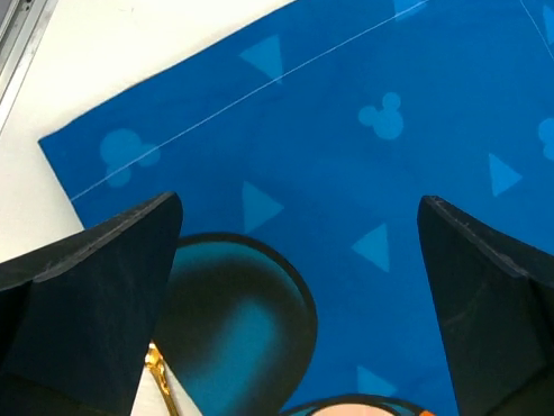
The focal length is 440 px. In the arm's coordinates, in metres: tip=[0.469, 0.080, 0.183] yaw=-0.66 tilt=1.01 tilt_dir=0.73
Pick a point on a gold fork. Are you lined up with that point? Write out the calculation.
Gold fork: pixel (161, 377)
Going straight down, the gripper lands at: (244, 200)
Offset right in the image: about -0.051 m
Offset up in the image: about -0.115 m
Image right, in the arm's axes = (cos(yaw), sin(yaw)) = (cos(-0.66), sin(-0.66)) = (0.790, -0.613)
Image up, in the arm's axes = (-sin(yaw), cos(yaw)) = (0.613, 0.790)
Move = offset right * image right + offset up * image up = -0.051 * (0.790, -0.613) + (-0.115) * (0.613, 0.790) = (-0.111, -0.060) m
Goal = tip + move = (0.469, 0.080) + (-0.111, -0.060) = (0.358, 0.020) m
Distance to move = sqrt((-0.111)^2 + (-0.060)^2) = 0.126 m
Lined up (within 0.02 m)? 0.126 >= 0.02, so no
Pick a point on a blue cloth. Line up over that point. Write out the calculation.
Blue cloth: pixel (441, 72)
Going straight down, the gripper lands at: (244, 200)
Offset right in the image: about 0.149 m
Offset up in the image: about 0.099 m
Image right, in the arm's axes = (cos(yaw), sin(yaw)) = (cos(-0.66), sin(-0.66)) = (0.790, -0.613)
Image up, in the arm's axes = (-sin(yaw), cos(yaw)) = (0.613, 0.790)
Move = offset right * image right + offset up * image up = 0.149 * (0.790, -0.613) + 0.099 * (0.613, 0.790) = (0.178, -0.013) m
Goal = tip + move = (0.469, 0.080) + (0.178, -0.013) = (0.647, 0.067) m
Distance to move = sqrt(0.178^2 + (-0.013)^2) = 0.178 m
Already lined up (within 0.02 m)? 0.178 >= 0.02, so no
